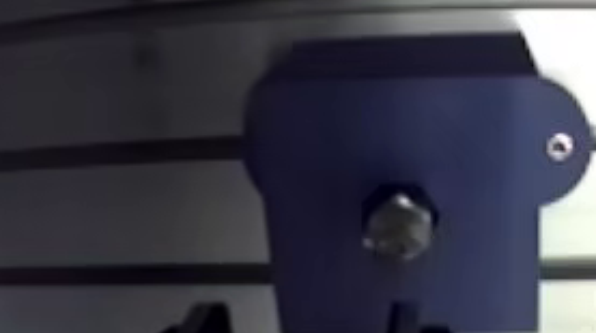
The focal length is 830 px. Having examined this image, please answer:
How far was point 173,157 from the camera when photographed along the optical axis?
30.8 centimetres

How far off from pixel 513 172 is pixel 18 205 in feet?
0.677

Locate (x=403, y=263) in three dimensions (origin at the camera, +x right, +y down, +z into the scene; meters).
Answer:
(0.028, 0.026, 0.221)

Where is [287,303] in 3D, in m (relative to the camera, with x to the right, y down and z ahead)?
(-0.003, 0.039, 0.231)

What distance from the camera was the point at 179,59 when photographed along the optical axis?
0.954 ft

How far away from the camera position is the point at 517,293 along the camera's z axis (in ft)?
0.715

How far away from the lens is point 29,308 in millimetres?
339

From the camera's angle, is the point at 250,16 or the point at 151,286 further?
the point at 151,286

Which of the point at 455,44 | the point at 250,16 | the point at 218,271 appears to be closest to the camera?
the point at 455,44

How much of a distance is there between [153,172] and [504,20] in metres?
0.138

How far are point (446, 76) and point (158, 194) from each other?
0.464 feet

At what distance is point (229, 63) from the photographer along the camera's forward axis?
0.288m

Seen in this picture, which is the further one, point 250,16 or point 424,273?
point 250,16

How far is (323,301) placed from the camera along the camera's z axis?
22.9 centimetres

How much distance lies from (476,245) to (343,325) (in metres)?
0.044

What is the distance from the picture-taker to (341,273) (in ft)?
0.739

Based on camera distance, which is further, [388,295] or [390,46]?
[390,46]

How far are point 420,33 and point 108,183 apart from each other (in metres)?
0.131

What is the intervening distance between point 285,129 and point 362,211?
0.029 metres

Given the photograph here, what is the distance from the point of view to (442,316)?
0.224 meters

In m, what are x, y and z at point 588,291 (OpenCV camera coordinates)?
(0.107, 0.046, 0.289)

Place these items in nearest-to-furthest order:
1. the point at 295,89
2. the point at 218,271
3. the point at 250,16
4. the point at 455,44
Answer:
the point at 295,89
the point at 455,44
the point at 250,16
the point at 218,271

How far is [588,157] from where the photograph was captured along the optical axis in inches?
10.22
